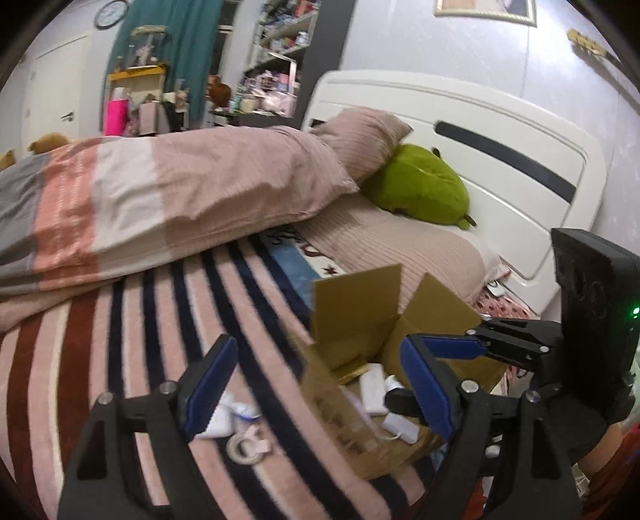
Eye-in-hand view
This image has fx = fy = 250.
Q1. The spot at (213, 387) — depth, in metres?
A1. 0.084 m.

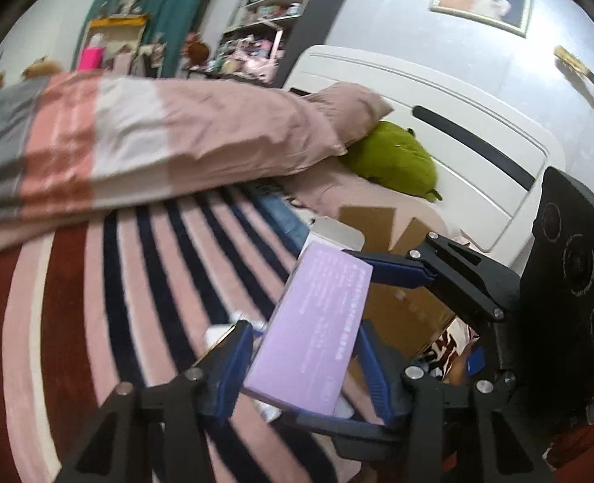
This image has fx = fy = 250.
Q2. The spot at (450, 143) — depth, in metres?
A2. 0.715 m.

